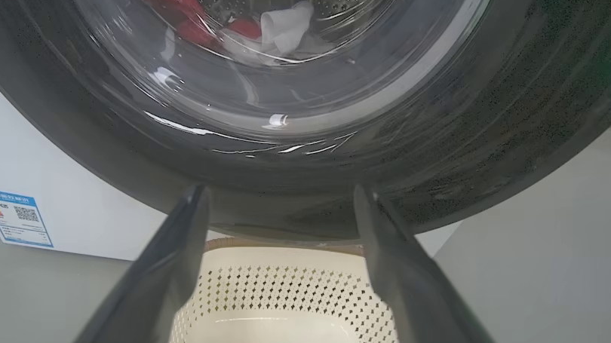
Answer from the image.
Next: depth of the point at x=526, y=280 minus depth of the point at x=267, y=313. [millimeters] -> 169 mm
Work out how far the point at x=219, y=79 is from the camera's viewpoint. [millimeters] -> 346 mm
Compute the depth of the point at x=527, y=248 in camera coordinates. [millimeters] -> 746 mm
